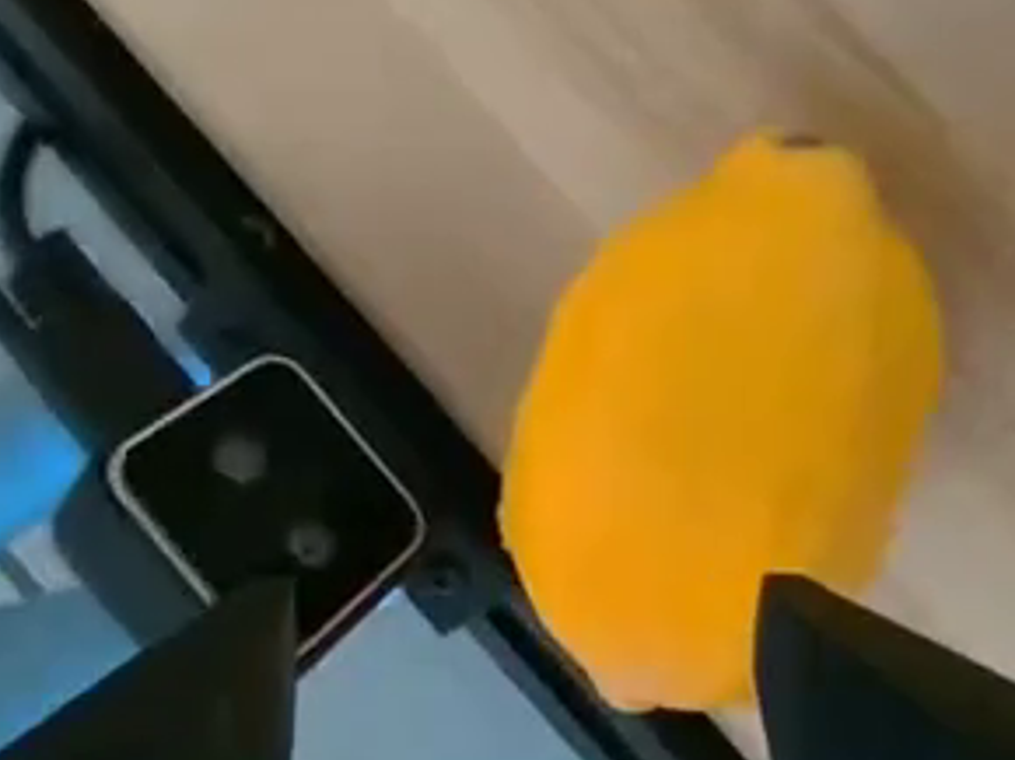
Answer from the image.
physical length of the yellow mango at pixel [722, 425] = 7.1 cm
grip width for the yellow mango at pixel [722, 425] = 4.3 cm
